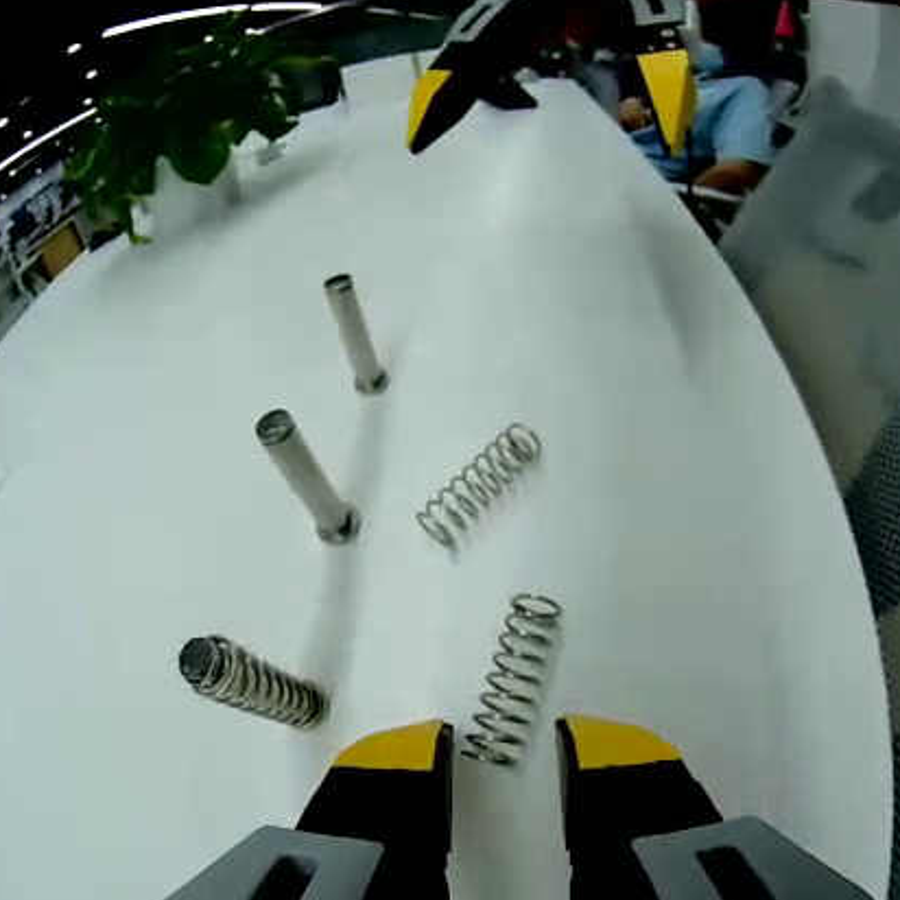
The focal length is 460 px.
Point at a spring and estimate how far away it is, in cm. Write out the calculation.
Pixel: (505, 721)
Endpoints: (489, 671), (541, 689)
Apparent size = √((541 − 489)² + (689 − 671)²) = 55 px
Actual size ≈ 1.7 cm
Distance = focal length × actual size ÷ apparent size = 460 × 1.7 ÷ 55 = 14.2 cm
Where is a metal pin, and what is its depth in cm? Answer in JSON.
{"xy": [335, 518], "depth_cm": 16.1}
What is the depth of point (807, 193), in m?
0.196
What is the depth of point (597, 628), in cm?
14.3
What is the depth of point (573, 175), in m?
0.363
